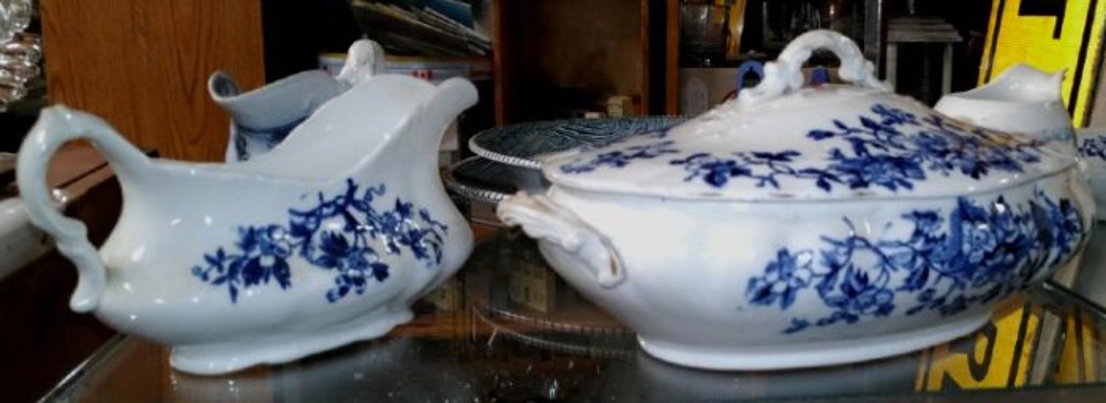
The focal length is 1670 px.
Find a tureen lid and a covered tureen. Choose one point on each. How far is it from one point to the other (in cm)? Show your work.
Tureen lid: at (812, 144), depth ≈ 79.5 cm
Covered tureen: at (808, 222), depth ≈ 76.0 cm
Gap across the image ≈ 3.7 cm
Depth gap = 79.5 - 76.0 = 3.5 cm
Total distance = √(gap across the image² + depth gap²) = √(3.7² + 3.5²) = 5.1 cm
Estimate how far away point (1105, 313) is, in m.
0.917
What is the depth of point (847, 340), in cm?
80.8
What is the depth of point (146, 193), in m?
0.776
